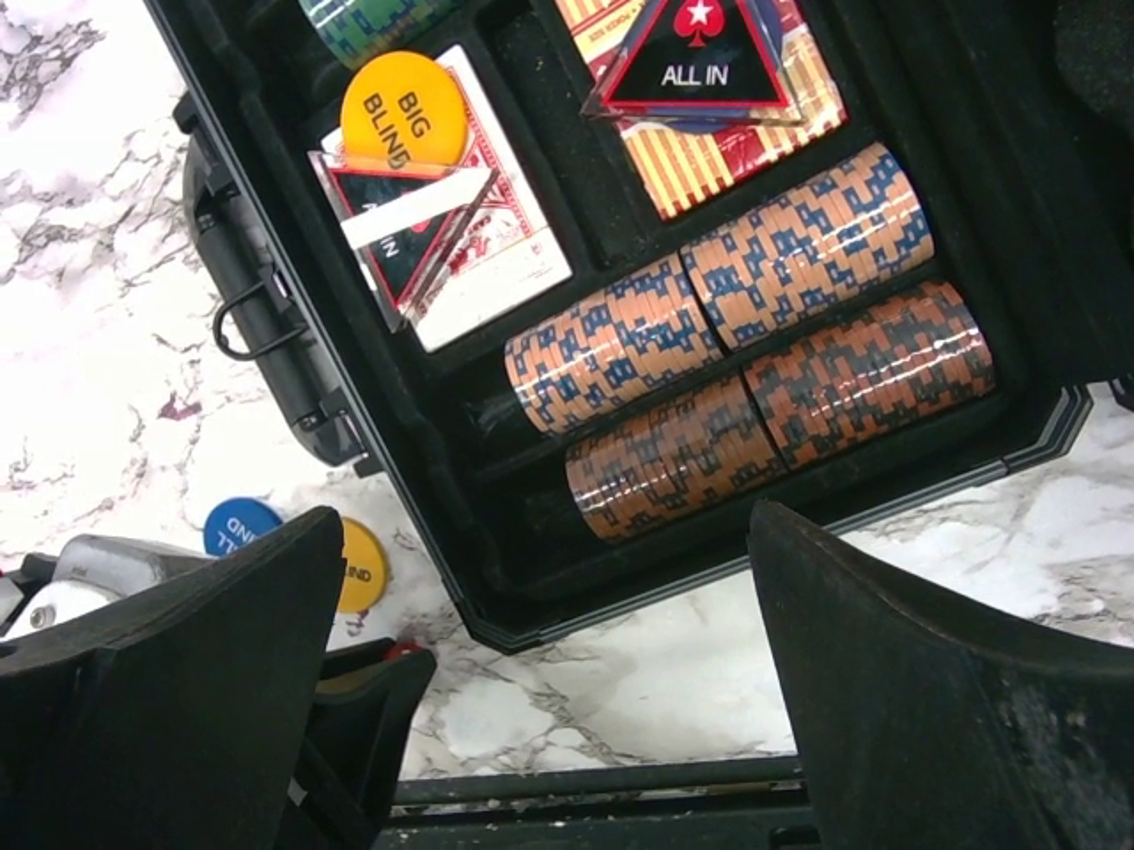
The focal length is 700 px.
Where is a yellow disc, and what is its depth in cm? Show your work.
Position in the image: (403, 105)
Edge pixels: (404, 52), (404, 163)
Span in the image = 163 − 52 = 111 px
Real span ≈ 3.8 cm
Distance = focal length × real span / span in the image = 700 × 3.8 / 111 = 24.0 cm
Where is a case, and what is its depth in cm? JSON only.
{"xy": [1021, 177], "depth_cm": 17.7}
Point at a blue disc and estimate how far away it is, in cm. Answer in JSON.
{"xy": [238, 521], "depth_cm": 33.9}
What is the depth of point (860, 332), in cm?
21.4
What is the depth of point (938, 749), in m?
0.072
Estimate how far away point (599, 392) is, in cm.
23.5
